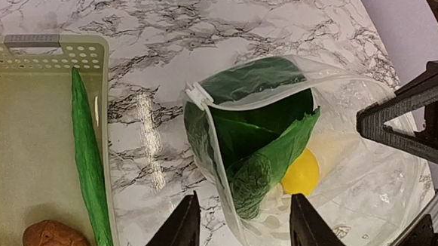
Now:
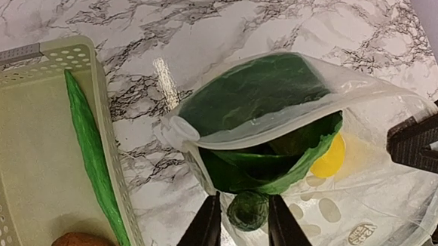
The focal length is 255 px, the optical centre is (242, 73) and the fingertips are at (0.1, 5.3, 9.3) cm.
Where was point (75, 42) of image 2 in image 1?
[93, 40]
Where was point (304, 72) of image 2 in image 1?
[294, 66]
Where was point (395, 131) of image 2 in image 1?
[362, 111]
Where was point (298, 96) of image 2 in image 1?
[289, 78]
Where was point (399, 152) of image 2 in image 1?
[366, 126]
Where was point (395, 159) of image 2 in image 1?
[363, 134]
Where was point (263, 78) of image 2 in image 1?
[262, 71]
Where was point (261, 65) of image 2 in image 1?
[260, 64]
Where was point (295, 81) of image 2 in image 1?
[287, 71]
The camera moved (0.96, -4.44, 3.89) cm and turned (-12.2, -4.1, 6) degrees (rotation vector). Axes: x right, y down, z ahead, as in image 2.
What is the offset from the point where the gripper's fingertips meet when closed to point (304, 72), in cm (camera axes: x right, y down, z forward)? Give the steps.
In image 1: (294, 66)
Lens distortion: small
Corrected for the turn = (294, 66) rotated by (12.2, 4.1, -6) degrees = (311, 3)
Disparity in y = 3 - 72 = -69 px
Pixels from centre = 3 - 73 = -70 px
Depth = (focal length * move down - pixels from centre * move ahead) / disparity = (255 * (-4.44) - (-70) * 3.89) / (-69) = (-1132.2 - (-272.3)) / (-69) = -859.9 / (-69) = 12.5 cm
Right of the camera = (x - centre x) * depth / focal length = (304 - 242) * 12.5 / 255 = 3.0 cm
Down from the camera = (y - centre y) * depth / focal length = (72 - 73) * 12.5 / 255 = 0.0 cm
Offset = (right, down, depth) - fingertips = (3.0, 0.0, 12.5) - (0.1, 5.3, 9.3) = (2.9, -5.3, 3.2) cm
Would closing now pinch that exact spot? no
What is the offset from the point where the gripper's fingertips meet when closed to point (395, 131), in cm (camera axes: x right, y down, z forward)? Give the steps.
In image 1: (362, 111)
Lens distortion: large, but it has little effect on this depth
Corrected for the turn = (362, 111) rotated by (12.2, 4.1, -6) degrees = (385, 43)
Disparity in y = 43 - 131 = -88 px
Pixels from centre = 43 - 73 = -30 px
Depth = (focal length * move down - pixels from centre * move ahead) / disparity = (255 * (-4.44) - (-30) * 3.89) / (-88) = (-1132.2 - (-116.7)) / (-88) = -1015.5 / (-88) = 11.5 cm
Right of the camera ~ 8.0 cm
Down from the camera ~ 3.0 cm
Offset = (right, down, depth) - fingertips = (8.0, 3.0, 11.5) - (0.1, 5.3, 9.3) = (7.9, -2.3, 2.2) cm
Would closing now pinch that exact spot? no
